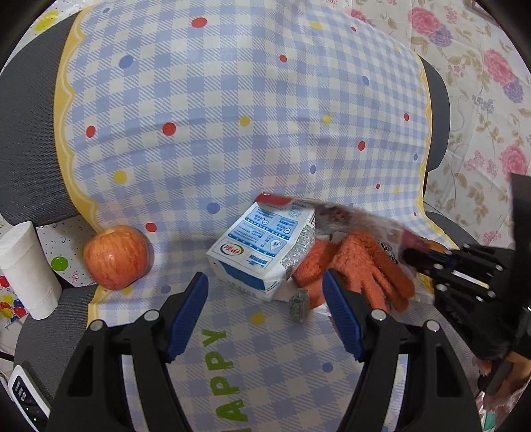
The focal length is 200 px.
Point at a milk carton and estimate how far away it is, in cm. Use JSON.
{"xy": [264, 246], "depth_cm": 18.8}
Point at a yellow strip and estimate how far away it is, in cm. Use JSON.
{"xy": [439, 231], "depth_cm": 29.9}
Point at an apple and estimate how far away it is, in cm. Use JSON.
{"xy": [116, 254], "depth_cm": 16.4}
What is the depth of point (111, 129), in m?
0.133
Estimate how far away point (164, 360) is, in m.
0.056
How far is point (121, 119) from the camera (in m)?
0.133
